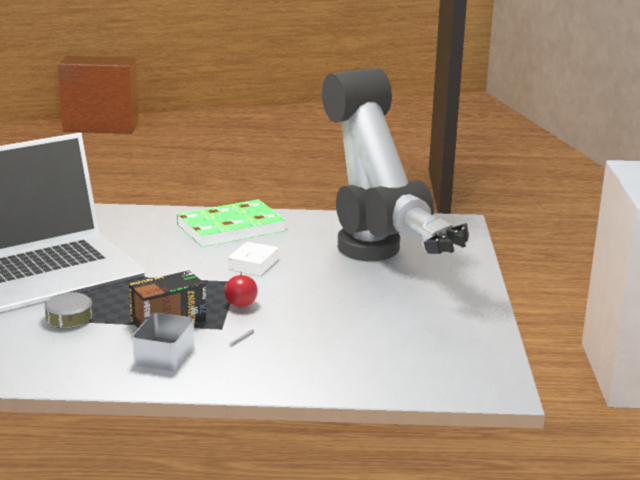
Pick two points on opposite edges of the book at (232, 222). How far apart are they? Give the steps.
True size ≈ 21.1 cm
Endpoints: (184, 231), (278, 214)
Apparent size = sqrt((278 - 184)^2 + (231 - 214)^2) = 96 px
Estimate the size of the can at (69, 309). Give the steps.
True size ≈ 8.3 cm
Endpoints: (45, 312), (91, 308)
Apparent size = sqrt((91 - 45)^2 + (312 - 308)^2) = 46 px
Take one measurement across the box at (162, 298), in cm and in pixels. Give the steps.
True size ≈ 13.5 cm
Endpoints: (130, 301), (205, 295)
Apparent size = sqrt((205 - 130)^2 + (301 - 295)^2) = 75 px
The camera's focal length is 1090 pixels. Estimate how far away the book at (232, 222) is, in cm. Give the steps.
Depth = focal length * true size / apparent size = 1090 * 21.1 / 96 = 239.6 cm
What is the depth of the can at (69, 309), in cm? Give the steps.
Depth = focal length * true size / apparent size = 1090 * 8.3 / 46 = 196.7 cm
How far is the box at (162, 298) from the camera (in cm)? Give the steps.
Depth = focal length * true size / apparent size = 1090 * 13.5 / 75 = 196.2 cm
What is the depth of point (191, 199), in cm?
442.2
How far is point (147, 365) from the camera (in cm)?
186.6
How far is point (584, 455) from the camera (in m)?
2.832
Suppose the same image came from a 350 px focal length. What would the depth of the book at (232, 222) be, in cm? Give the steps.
Depth = focal length * true size / apparent size = 350 * 21.1 / 96 = 76.9 cm
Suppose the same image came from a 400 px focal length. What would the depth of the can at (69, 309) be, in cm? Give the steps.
Depth = focal length * true size / apparent size = 400 * 8.3 / 46 = 72.2 cm
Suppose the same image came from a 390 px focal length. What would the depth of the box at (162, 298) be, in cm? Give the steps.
Depth = focal length * true size / apparent size = 390 * 13.5 / 75 = 70.2 cm
